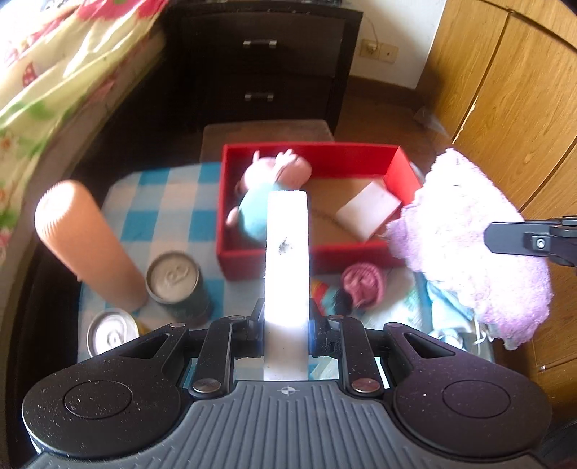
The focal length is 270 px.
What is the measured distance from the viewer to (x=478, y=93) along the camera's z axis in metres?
0.618

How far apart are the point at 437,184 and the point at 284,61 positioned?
683 millimetres

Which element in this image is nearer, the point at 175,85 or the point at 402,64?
the point at 175,85

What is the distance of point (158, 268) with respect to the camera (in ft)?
0.762

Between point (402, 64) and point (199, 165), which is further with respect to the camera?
point (402, 64)

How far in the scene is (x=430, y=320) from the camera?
0.318m

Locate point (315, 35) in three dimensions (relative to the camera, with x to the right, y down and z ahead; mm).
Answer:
(74, -558, 562)

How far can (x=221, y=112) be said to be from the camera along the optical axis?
794 mm

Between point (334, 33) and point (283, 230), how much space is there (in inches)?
28.31

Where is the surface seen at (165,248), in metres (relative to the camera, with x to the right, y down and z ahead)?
(-0.167, 0.005, 0.343)

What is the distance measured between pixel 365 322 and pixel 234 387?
11.03 inches

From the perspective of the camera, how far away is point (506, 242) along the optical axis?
4.14 inches

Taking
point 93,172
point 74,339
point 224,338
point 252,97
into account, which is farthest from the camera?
point 252,97

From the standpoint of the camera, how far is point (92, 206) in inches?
6.95

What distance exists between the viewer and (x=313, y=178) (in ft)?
1.396

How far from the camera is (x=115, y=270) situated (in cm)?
22.4

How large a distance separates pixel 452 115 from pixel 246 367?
1.047 metres

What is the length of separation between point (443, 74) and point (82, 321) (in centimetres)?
129.8

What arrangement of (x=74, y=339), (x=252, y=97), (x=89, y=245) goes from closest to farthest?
(x=89, y=245)
(x=74, y=339)
(x=252, y=97)

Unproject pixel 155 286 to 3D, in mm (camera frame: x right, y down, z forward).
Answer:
(-120, 39, 224)

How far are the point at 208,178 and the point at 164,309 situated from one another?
9.87 inches

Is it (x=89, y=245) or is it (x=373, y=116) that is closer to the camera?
(x=89, y=245)

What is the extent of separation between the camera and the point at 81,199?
160mm
